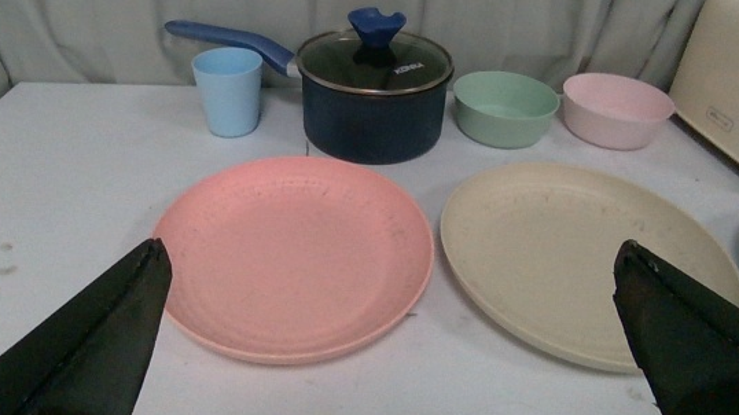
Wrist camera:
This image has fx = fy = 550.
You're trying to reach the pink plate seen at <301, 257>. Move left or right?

left

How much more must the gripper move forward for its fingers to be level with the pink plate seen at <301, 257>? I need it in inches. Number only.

10.4

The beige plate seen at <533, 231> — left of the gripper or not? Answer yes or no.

No

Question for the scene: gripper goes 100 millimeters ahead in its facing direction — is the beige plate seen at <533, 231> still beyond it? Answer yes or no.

Yes

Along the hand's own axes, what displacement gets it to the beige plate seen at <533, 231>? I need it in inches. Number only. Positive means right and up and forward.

6.8, -10.0, 11.7

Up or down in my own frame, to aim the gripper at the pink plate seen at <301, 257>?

down

